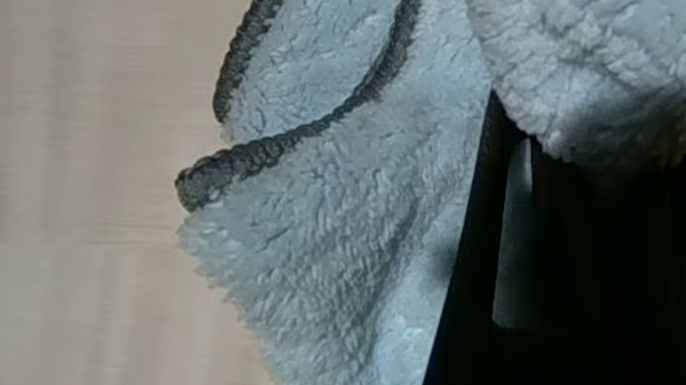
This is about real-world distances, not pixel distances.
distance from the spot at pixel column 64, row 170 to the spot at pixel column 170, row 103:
3 centimetres
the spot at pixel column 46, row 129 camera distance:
24 centimetres
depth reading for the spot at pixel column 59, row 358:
21 centimetres
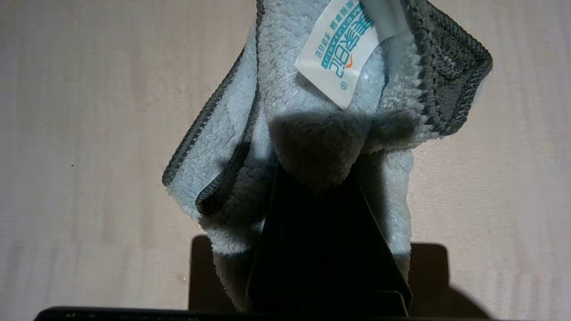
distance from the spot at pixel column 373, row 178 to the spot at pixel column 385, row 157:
1 centimetre
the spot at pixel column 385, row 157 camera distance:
13 centimetres
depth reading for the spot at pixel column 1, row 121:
19 centimetres
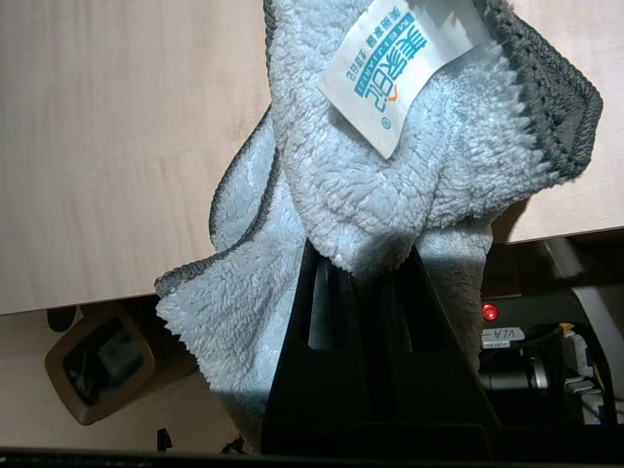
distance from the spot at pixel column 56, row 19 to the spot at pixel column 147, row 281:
16 centimetres
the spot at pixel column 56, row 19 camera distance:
25 centimetres
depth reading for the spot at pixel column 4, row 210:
25 centimetres
